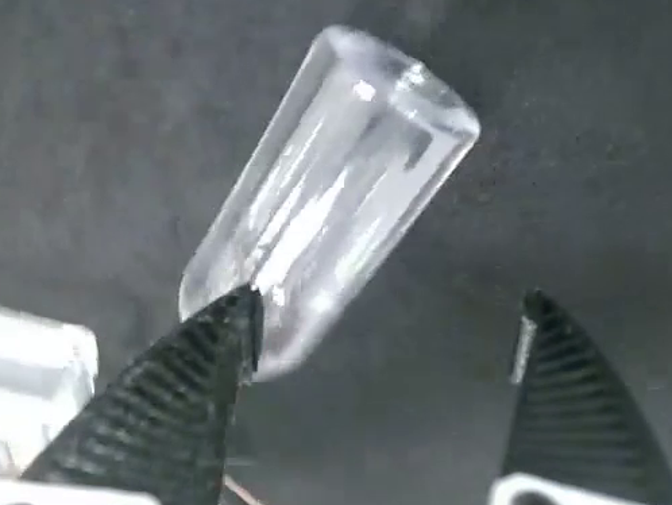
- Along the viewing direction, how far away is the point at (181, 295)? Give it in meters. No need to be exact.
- Approximately 0.20 m.
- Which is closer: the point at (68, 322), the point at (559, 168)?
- Closer: the point at (559, 168)
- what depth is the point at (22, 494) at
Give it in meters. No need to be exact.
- The depth is 0.08 m.
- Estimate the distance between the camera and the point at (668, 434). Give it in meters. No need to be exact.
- Its depth is about 0.21 m.
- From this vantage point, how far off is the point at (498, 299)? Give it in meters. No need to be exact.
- The camera is 0.19 m from the point at (498, 299).
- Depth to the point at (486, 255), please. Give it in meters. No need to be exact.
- The point at (486, 255) sits about 0.18 m away.
